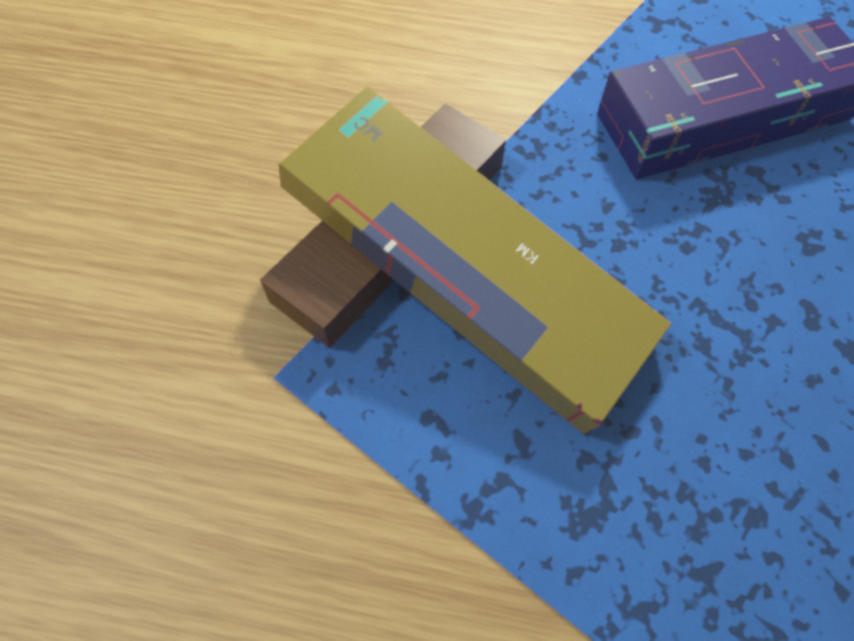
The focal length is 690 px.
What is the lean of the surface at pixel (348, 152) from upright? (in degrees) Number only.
79

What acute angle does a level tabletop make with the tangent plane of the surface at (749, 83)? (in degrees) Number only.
0

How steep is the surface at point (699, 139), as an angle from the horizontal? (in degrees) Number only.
90

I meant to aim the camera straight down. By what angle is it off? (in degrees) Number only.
27

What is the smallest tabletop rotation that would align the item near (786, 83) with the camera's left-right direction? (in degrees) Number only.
19

